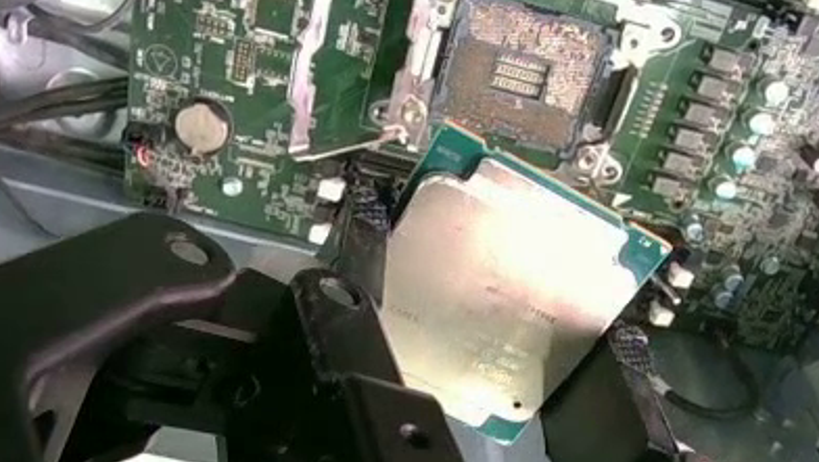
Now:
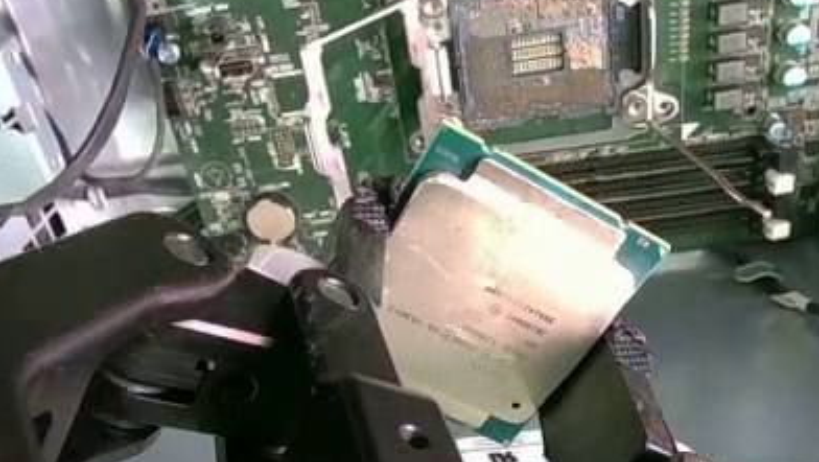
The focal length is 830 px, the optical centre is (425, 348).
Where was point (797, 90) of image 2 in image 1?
[721, 202]
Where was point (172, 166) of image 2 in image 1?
[119, 33]
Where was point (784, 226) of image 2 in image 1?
[668, 316]
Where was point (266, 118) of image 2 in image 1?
[237, 25]
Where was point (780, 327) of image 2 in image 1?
hidden
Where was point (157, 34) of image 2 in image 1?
out of view
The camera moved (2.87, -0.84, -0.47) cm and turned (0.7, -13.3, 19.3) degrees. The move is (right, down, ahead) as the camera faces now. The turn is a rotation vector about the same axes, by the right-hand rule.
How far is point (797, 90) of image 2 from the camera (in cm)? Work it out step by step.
Same point in image 1: (721, 202)
Lens distortion: small
Corrected for the turn = (721, 202) rotated by (-0.7, 13.3, -19.3) degrees = (883, 63)
Disparity in x = 883 - 797 = 86 px
Pixels from centre = 883 - 425 = 458 px
Depth = (focal length * move right - pixels from centre * move ahead) / disparity = (830 * 2.87 - 458 * (-0.47)) / 86 = (2382.1 - (-215.26)) / 86 = 2597.36 / 86 = 30.2 cm
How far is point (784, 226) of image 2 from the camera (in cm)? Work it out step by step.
Same point in image 1: (668, 316)
Lens distortion: small
Corrected for the turn = (668, 316) rotated by (-0.7, 13.3, -19.3) degrees = (866, 203)
Disparity in x = 866 - 784 = 82 px
Pixels from centre = 866 - 425 = 441 px
Depth = (focal length * move right - pixels from centre * move ahead) / disparity = (830 * 2.87 - 441 * (-0.47)) / 82 = (2382.1 - (-207.27)) / 82 = 2589.37 / 82 = 31.6 cm
